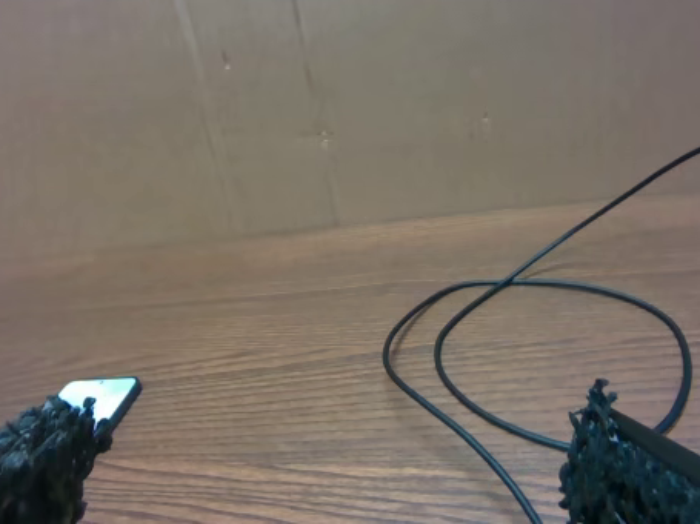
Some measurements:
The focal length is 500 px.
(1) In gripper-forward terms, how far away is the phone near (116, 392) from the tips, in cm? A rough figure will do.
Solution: 26 centimetres.
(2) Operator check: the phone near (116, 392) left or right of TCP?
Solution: Left.
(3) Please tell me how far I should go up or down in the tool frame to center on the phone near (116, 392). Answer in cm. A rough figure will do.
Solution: Down: 22 centimetres.
